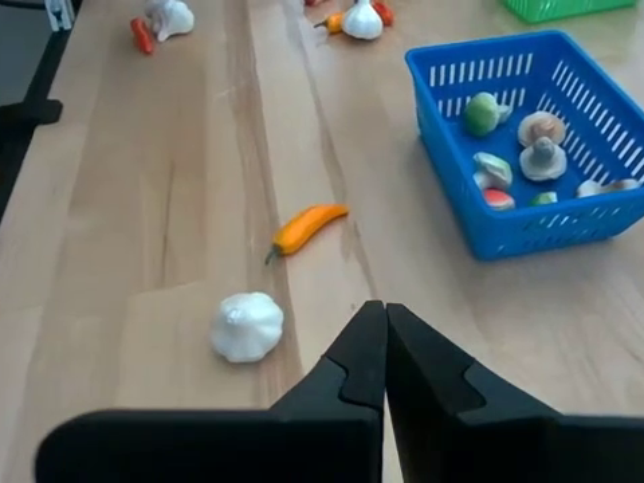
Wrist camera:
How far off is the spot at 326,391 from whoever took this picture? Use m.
Approximately 0.063 m.
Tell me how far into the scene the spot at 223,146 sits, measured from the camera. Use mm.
About 331 mm.
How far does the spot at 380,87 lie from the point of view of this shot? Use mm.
361 mm or so.
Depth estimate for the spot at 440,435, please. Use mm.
Looks like 62 mm.
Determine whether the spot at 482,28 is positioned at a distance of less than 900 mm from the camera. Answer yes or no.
Yes
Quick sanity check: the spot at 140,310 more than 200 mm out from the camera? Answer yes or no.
Yes
